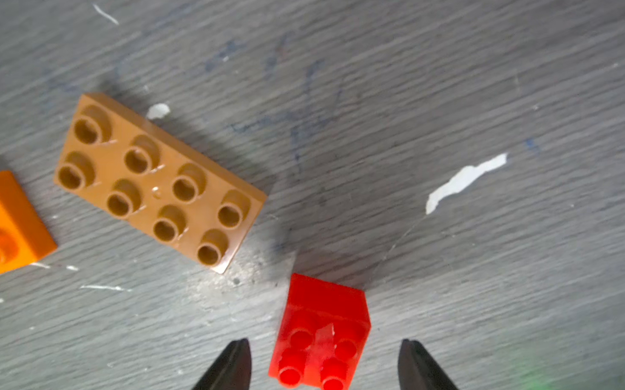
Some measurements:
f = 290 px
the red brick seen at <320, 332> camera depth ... 10.1 centimeters
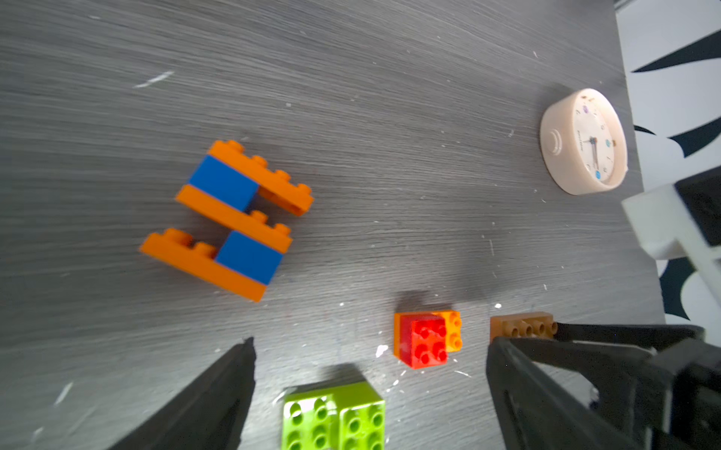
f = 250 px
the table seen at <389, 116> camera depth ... 23.7 centimeters
